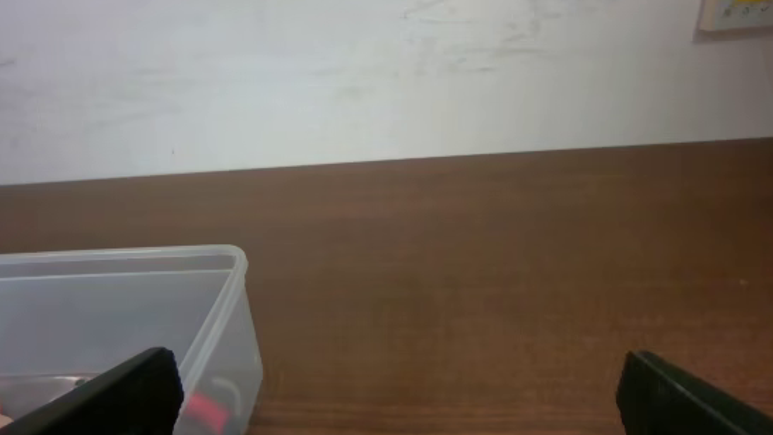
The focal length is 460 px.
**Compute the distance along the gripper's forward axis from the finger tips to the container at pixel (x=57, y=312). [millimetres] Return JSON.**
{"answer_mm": 177}

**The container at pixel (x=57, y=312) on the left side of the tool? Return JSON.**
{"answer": true}

